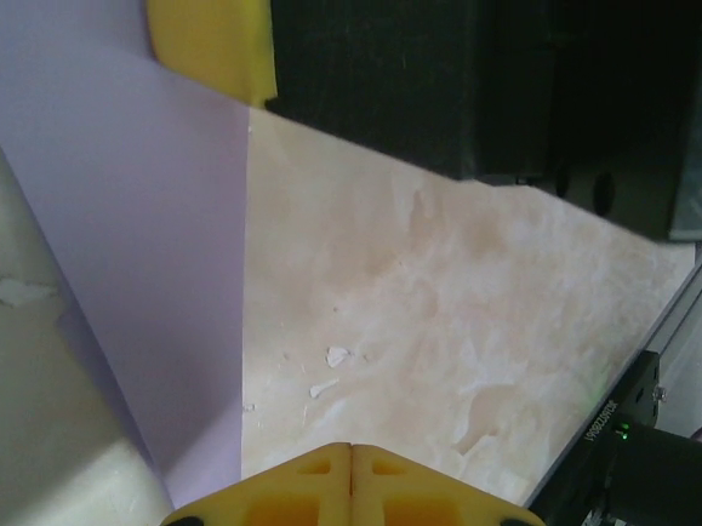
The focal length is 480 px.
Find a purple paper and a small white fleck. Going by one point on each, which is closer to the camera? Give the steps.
Purple paper: at (127, 154), depth ≈ 9.7 cm
Small white fleck: at (319, 388), depth ≈ 14.2 cm
Compare the depths: 9.7 < 14.2
Closer: purple paper
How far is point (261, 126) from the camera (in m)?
0.117
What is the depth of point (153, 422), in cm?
10.8
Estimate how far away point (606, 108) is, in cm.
6.7
